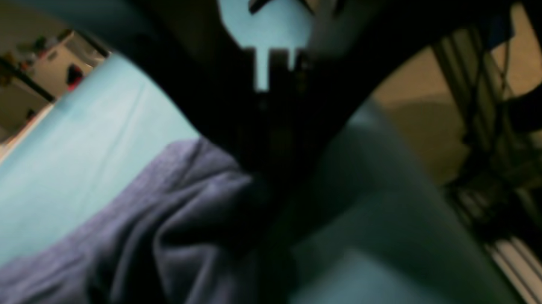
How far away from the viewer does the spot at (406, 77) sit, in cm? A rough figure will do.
119 cm
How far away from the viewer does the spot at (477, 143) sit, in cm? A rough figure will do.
67 cm
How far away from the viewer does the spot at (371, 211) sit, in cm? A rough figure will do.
10 cm
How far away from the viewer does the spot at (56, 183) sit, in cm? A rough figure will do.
30 cm
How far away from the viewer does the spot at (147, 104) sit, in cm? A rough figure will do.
30 cm
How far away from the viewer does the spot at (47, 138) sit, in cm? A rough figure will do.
52 cm
